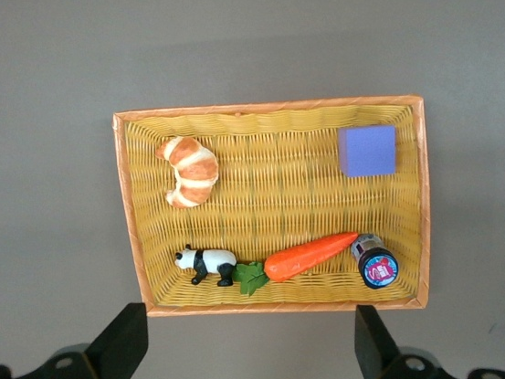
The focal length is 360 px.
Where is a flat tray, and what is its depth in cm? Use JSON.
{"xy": [279, 189], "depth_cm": 51.9}
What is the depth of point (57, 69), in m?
0.51
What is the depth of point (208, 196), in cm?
50.1
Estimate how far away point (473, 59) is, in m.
0.48
